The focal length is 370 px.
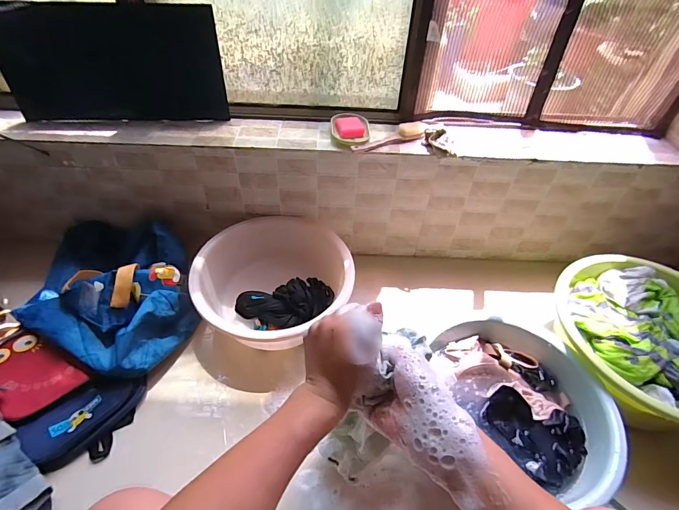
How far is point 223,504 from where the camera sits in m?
0.276

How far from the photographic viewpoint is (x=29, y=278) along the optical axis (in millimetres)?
1116

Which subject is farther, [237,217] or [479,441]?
[237,217]

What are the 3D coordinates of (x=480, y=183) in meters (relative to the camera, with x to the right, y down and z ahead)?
(0.358, -0.182, 0.950)

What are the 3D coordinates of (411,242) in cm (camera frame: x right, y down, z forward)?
(21.3, -3.7, 111.2)

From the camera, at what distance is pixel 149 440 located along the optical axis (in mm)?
774

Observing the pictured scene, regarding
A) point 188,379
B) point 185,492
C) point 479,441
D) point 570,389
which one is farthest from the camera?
point 188,379

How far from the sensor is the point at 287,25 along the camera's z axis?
0.871m

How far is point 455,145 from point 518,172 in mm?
173

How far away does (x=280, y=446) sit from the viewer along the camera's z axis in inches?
12.45

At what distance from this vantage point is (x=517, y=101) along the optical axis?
1384 mm

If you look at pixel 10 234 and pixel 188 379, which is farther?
pixel 10 234

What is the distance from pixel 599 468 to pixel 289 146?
2.898 feet

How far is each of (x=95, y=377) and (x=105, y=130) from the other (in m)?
0.582

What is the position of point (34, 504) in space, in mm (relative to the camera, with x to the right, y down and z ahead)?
(-528, 432, 647)

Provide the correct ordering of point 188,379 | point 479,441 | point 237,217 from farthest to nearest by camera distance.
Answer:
1. point 237,217
2. point 188,379
3. point 479,441

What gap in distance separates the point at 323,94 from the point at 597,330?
849 mm

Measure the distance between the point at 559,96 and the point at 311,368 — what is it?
4.843ft

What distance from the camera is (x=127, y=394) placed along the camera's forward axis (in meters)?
0.798

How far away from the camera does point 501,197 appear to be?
38.61 inches

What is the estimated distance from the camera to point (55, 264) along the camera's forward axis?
3.310ft

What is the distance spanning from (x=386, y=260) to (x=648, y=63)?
871 mm

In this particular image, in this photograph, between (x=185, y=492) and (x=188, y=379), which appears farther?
(x=188, y=379)
